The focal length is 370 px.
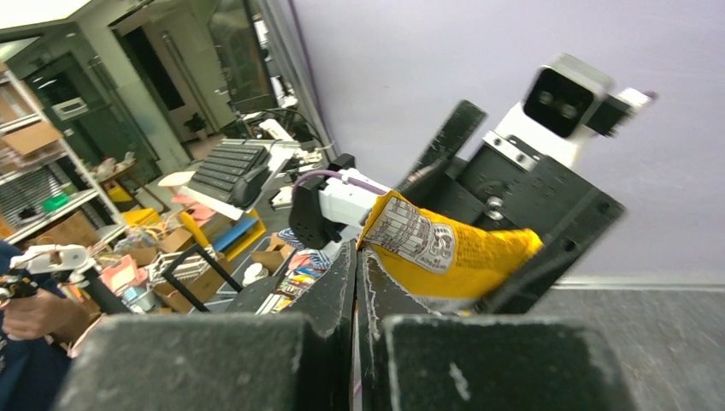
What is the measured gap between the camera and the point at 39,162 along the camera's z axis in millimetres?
2967

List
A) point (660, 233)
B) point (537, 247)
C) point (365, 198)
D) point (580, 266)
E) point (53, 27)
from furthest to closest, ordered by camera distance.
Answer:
1. point (53, 27)
2. point (580, 266)
3. point (660, 233)
4. point (365, 198)
5. point (537, 247)

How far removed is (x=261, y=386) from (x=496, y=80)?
0.670 metres

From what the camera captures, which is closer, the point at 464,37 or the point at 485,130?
the point at 464,37

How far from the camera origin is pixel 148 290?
251.6 cm

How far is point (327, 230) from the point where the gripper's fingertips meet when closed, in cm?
37.4

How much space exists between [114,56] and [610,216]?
5.744 meters

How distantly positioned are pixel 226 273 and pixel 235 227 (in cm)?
173.6

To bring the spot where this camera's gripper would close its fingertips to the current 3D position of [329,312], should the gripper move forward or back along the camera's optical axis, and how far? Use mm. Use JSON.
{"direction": "back", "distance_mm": 74}

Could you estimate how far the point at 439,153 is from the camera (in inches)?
10.04

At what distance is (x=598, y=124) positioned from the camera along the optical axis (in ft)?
0.756

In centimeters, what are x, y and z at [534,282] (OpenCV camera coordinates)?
(9.8, 4.3, 20.8)

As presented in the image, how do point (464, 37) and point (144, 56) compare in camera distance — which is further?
point (144, 56)

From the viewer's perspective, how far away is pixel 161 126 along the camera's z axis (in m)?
4.913

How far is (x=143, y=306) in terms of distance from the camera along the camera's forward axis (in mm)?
2476

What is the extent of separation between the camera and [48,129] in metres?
2.967

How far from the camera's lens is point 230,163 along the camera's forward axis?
33.15 inches

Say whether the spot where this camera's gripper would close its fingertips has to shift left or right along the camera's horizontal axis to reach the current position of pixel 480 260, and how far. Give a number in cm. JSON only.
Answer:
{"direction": "right", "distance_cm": 5.9}

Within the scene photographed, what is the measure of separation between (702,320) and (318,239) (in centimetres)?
59.8

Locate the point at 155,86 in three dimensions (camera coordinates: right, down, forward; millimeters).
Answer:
(-2714, -1592, 4845)

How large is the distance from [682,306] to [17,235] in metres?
3.671

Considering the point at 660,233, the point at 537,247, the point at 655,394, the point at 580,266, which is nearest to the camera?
the point at 537,247

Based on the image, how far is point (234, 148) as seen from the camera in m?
0.887

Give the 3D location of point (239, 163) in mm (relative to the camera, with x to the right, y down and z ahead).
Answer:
(-264, -95, 808)

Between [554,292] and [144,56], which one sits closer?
[554,292]

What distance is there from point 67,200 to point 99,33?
260.4 centimetres

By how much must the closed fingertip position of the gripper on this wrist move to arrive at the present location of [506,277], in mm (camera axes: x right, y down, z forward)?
(79, 21, 47)
